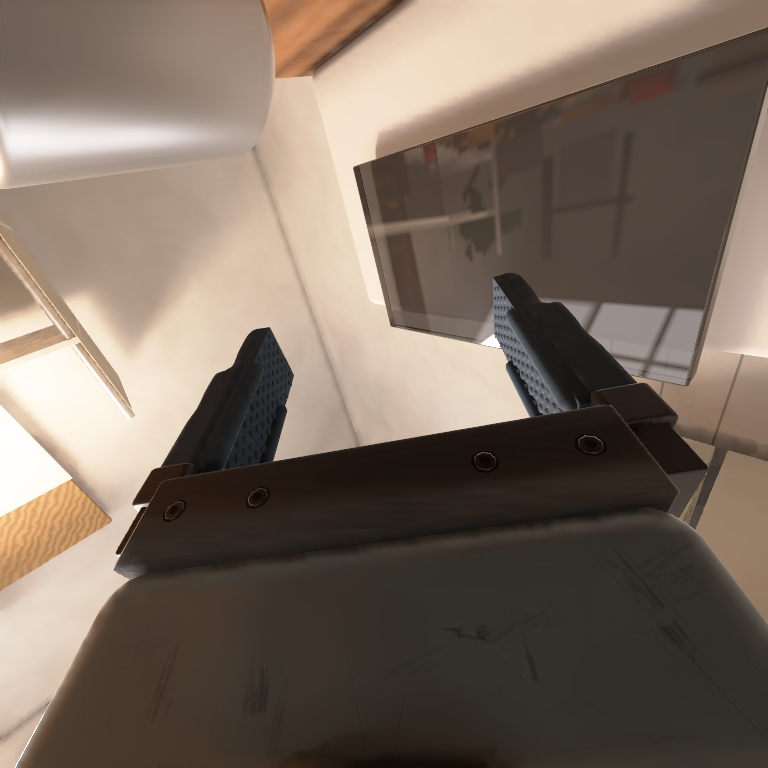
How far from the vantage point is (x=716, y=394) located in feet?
2.59

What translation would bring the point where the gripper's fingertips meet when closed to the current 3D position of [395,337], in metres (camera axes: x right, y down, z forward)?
(0.059, -0.216, 1.617)

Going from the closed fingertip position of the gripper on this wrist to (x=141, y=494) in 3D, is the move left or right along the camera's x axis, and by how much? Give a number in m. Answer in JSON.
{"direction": "left", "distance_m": 0.060}

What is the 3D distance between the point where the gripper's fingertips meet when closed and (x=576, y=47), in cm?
22.4

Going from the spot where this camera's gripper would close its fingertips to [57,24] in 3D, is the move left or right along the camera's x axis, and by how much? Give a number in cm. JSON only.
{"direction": "left", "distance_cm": 8.9}

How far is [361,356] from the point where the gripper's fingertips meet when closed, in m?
1.99

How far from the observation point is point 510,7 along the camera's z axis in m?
0.22

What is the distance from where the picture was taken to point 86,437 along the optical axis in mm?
1696

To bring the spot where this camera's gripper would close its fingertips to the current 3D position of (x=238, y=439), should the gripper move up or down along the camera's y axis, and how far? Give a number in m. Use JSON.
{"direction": "down", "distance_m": 0.041}

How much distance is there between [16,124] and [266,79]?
95mm

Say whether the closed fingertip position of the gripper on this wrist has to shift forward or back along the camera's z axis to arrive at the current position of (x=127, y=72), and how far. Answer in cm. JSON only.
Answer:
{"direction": "back", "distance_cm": 4.1}

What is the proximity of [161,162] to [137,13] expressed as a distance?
5.0 cm

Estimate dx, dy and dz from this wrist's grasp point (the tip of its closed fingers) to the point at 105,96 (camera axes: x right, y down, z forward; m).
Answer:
(-0.089, -0.068, -0.042)

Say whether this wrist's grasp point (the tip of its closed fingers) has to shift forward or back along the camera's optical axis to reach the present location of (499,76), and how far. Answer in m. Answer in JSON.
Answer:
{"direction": "forward", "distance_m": 0.094}

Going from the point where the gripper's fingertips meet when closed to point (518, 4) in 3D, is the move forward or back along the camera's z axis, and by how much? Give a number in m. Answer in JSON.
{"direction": "forward", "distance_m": 0.067}

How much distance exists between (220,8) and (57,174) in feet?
0.28

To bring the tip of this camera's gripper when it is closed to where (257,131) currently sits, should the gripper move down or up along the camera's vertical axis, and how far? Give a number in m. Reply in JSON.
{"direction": "up", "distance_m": 0.098}

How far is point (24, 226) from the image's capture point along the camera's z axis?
138.9 cm

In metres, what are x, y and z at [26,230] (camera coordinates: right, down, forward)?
(-1.451, -0.623, 1.396)

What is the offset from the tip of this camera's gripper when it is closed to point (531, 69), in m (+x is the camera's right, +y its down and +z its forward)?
(0.099, -0.187, 0.079)
